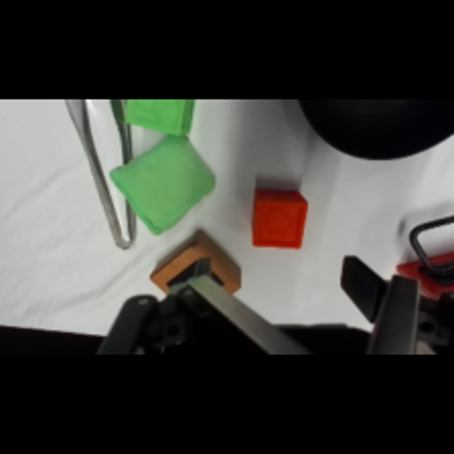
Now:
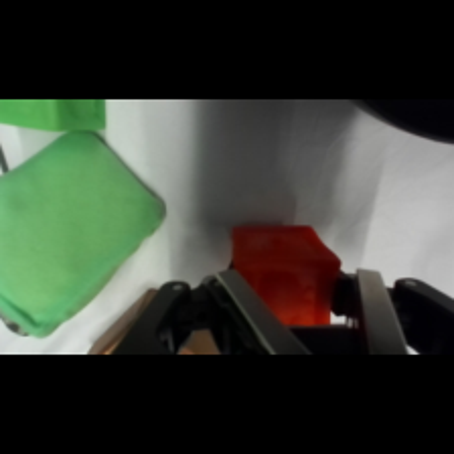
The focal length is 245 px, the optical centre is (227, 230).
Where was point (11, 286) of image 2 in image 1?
[145, 207]
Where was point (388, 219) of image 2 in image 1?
[347, 200]
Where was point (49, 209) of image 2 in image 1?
[163, 173]
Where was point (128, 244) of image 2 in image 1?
[198, 196]
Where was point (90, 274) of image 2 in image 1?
[179, 208]
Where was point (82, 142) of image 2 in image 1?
[179, 140]
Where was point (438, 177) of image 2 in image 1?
[378, 177]
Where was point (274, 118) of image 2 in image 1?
[283, 135]
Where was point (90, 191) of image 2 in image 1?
[181, 166]
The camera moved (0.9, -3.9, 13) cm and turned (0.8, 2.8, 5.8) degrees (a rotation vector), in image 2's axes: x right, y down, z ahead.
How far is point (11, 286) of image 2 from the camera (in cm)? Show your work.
Match in image 1: (145, 207)
Lens distortion: small
Without the rotation = (145, 207) rotated by (-0.8, -2.8, -5.8) degrees = (130, 219)
Disparity in x = 130 - 11 = 119 px
Pixels from centre = 130 - 227 = -97 px
Depth = (focal length * move right - pixels from centre * move ahead) / disparity = (245 * 0.9 - (-97) * 13) / 119 = (220.5 - (-1261)) / 119 = 1481.5 / 119 = 12.4 cm
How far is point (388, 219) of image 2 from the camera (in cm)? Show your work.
Match in image 1: (347, 200)
Lens distortion: small
Without the rotation = (347, 200) rotated by (-0.8, -2.8, -5.8) degrees = (329, 193)
Disparity in x = 329 - 388 = -59 px
Pixels from centre = 329 - 227 = 102 px
Depth = (focal length * move right - pixels from centre * move ahead) / disparity = (245 * 0.9 - 102 * 13) / (-59) = (220.5 - 1326) / (-59) = -1105.5 / (-59) = 18.7 cm
